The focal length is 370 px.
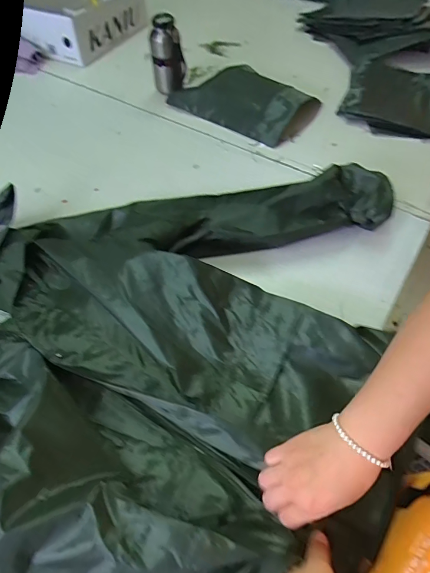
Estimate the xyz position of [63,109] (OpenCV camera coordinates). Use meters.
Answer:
(-0.368, -0.430, 0.892)

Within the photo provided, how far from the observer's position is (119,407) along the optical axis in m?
0.482

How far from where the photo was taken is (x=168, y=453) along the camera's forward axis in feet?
1.447

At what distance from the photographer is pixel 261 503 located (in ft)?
1.238

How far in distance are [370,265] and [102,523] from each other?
1.763 ft

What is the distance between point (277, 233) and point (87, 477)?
1.428 ft

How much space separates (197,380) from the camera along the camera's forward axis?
49.5 cm

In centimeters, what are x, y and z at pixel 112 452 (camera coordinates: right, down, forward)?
(-12.1, 19.7, 43.6)

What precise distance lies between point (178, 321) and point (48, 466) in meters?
0.235

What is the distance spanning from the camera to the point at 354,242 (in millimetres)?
649

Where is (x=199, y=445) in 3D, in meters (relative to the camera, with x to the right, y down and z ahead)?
(-0.019, 0.192, 0.442)

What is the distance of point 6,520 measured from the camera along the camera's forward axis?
348mm

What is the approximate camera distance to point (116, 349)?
20.43 inches

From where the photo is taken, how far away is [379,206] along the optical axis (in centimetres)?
60.6

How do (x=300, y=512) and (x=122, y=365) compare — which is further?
(x=122, y=365)

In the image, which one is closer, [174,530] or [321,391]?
[174,530]

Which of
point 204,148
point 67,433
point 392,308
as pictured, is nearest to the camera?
point 67,433

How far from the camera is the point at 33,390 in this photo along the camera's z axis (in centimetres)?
46.1

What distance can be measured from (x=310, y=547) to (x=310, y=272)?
38.8cm

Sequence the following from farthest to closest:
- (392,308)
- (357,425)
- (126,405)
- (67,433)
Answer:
(392,308)
(126,405)
(67,433)
(357,425)

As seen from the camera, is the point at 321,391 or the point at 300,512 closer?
the point at 300,512

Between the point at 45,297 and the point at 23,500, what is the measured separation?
0.940 ft

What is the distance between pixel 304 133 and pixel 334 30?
1.984ft
